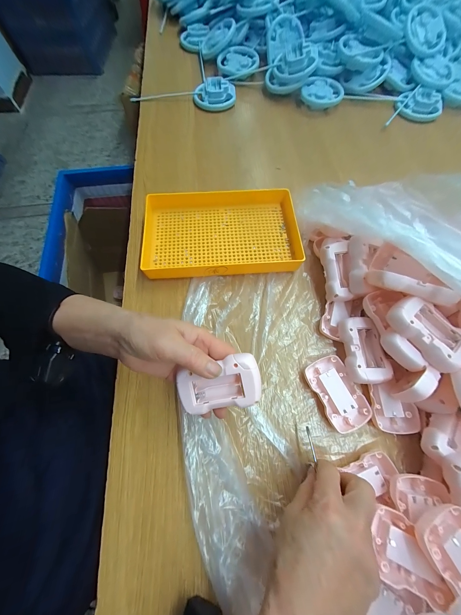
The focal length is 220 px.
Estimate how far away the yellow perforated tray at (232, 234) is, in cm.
36.0
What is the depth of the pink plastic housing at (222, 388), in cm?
22.8
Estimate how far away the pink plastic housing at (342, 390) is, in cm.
28.7
